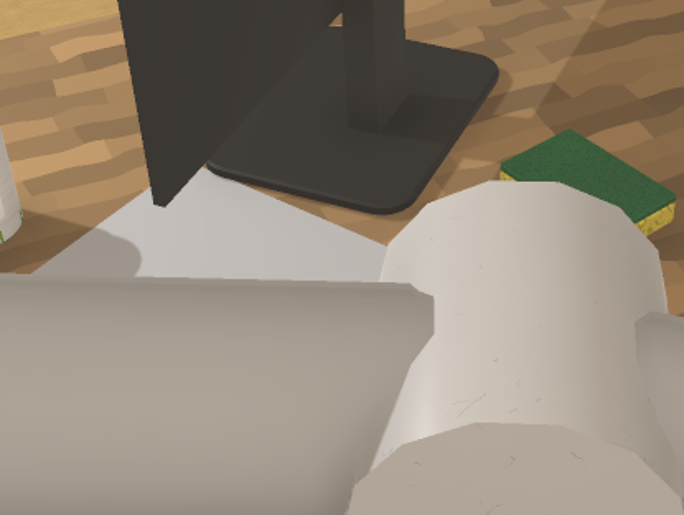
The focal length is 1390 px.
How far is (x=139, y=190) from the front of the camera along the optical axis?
1.036 meters

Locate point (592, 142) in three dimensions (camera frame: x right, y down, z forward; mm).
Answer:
(183, -84, 1013)

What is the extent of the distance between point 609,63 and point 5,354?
2.853 feet

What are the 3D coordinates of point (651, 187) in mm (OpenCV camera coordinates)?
(217, -49, 968)

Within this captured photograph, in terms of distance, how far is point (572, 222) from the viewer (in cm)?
38.6

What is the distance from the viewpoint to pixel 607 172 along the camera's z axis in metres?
0.984

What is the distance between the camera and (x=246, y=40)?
883 millimetres

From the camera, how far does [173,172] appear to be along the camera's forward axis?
2.746 ft

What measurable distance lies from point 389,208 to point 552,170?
12.0cm

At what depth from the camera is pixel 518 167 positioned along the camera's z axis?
99.4cm

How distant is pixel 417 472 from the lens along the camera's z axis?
0.340m

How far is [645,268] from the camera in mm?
393
